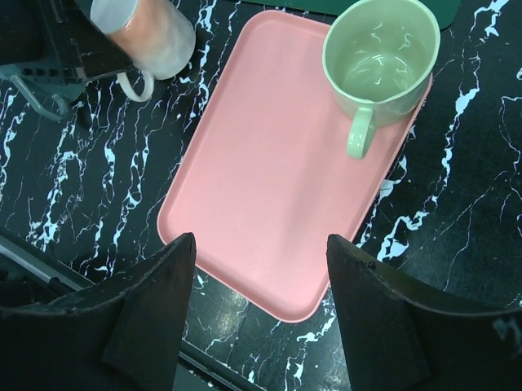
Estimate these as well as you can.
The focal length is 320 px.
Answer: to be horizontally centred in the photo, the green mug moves left.
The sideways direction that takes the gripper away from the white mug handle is right.
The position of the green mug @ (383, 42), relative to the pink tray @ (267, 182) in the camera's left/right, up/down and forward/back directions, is 4 inches to the right, 5 inches up and 3 inches back.
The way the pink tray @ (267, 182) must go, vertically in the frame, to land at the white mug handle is up.
